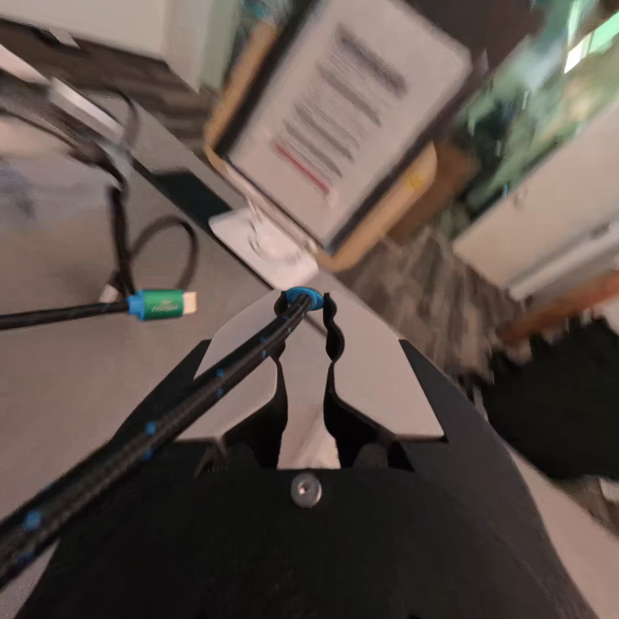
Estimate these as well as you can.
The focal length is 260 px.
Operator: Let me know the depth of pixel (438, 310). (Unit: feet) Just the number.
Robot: 7.8
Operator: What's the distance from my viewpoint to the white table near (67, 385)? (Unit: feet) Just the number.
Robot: 1.0
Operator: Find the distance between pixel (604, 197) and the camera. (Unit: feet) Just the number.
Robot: 9.0
